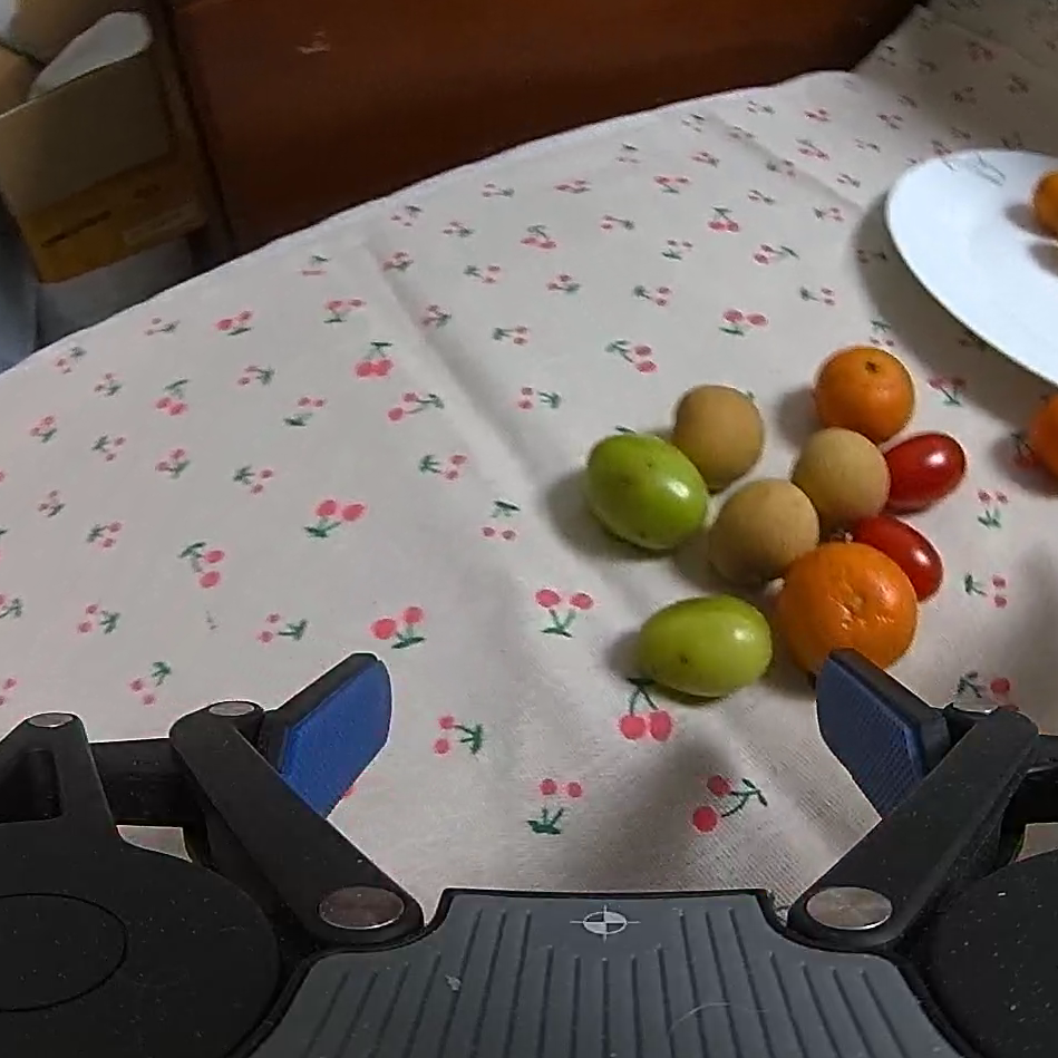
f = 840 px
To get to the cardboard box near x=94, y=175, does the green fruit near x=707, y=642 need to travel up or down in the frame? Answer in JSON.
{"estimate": "up"}
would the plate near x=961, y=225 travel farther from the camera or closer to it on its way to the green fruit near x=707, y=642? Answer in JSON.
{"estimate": "closer"}
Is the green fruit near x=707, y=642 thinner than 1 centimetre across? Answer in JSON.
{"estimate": false}
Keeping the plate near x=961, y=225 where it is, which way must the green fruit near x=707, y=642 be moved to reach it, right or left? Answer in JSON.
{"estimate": "right"}
